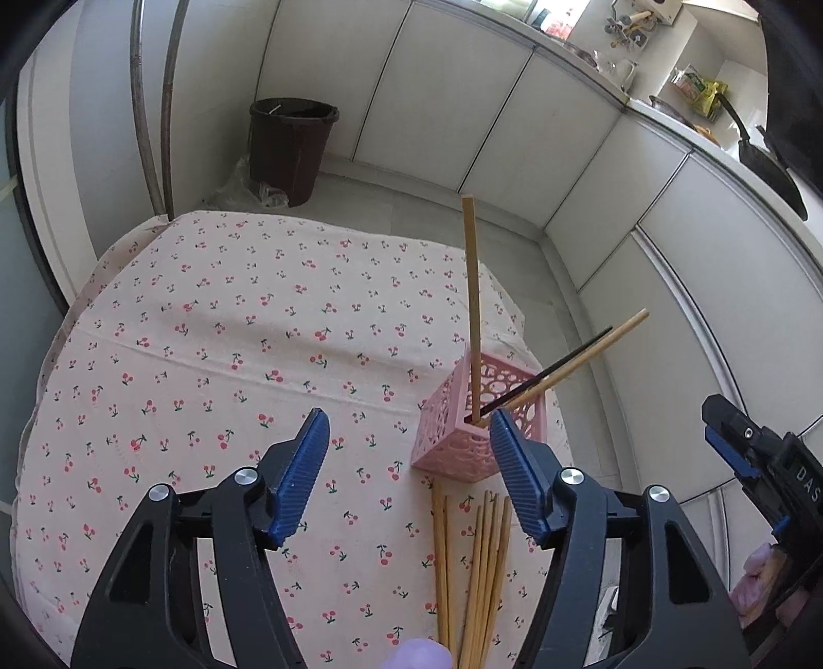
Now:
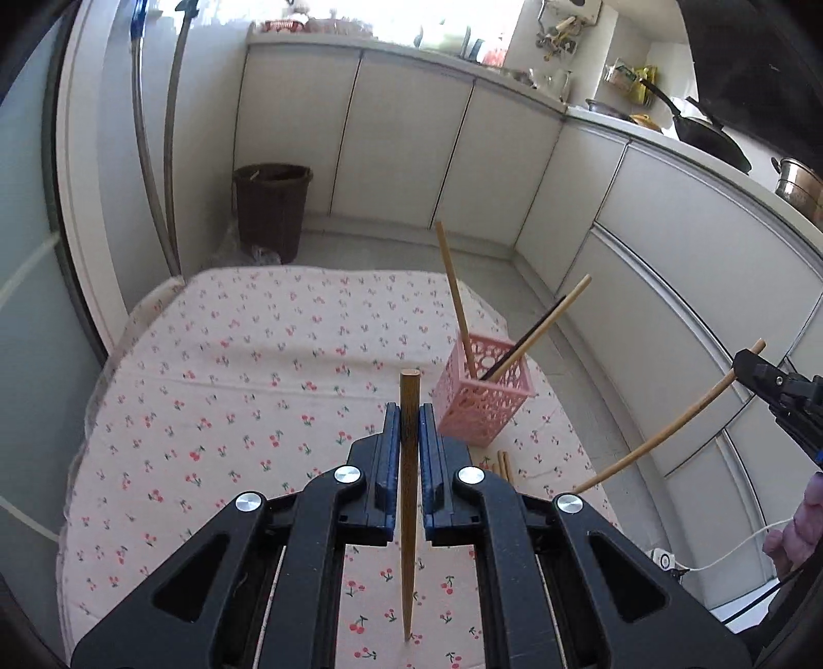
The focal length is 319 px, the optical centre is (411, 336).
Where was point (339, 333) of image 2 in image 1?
[324, 311]
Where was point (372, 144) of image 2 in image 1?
[410, 93]
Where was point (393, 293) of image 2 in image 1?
[400, 266]
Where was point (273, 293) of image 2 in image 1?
[258, 248]
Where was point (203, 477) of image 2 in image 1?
[141, 473]
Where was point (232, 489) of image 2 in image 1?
hidden
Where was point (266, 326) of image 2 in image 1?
[239, 290]
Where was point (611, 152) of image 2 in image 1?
[669, 157]
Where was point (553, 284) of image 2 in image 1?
[578, 279]
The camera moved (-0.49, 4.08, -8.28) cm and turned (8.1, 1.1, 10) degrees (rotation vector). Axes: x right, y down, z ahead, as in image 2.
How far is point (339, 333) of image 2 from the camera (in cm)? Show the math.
Same point in image 1: (324, 311)
Lens distortion: small
With the camera's turn undone = (324, 311) rotated by (-8.1, -1.1, -10) degrees = (318, 372)
Shift in y = 372 − 333 = 39 px
Pixels from centre = 372 − 336 = 36 px
Depth = (focal length × move down − pixels from centre × move ahead) / shift = (319 × 4.08 − 36 × (-8.28)) / 39 = (1301.52 − (-298.08)) / 39 = 1599.6 / 39 = 41.0 cm
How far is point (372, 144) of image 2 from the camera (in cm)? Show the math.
Same point in image 1: (410, 93)
Lens distortion: too large to triangulate
Depth ≈ 97.1 cm
